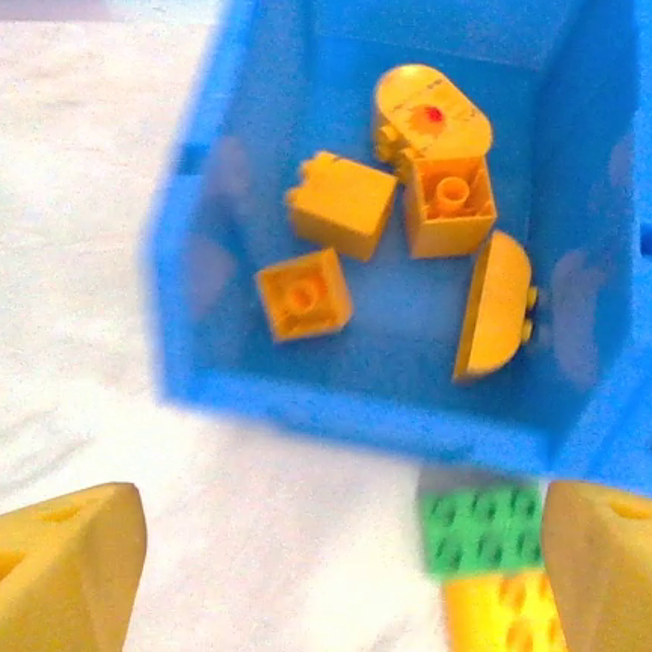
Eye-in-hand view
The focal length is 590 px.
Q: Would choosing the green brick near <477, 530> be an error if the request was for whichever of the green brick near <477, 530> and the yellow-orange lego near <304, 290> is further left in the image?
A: yes
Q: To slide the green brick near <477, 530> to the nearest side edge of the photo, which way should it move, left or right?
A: right
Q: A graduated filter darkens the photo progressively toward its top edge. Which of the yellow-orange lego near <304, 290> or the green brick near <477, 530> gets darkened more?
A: the yellow-orange lego
